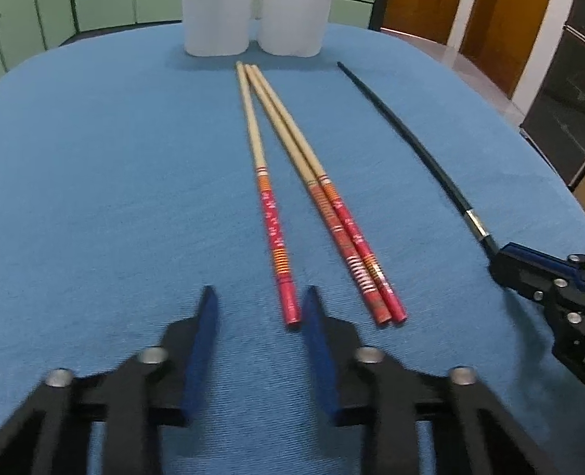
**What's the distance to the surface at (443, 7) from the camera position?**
About 205.3 centimeters

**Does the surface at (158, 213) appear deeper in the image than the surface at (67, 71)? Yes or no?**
No

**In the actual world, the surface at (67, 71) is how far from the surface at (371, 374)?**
About 35.3 centimeters

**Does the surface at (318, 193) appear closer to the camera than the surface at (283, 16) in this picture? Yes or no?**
Yes

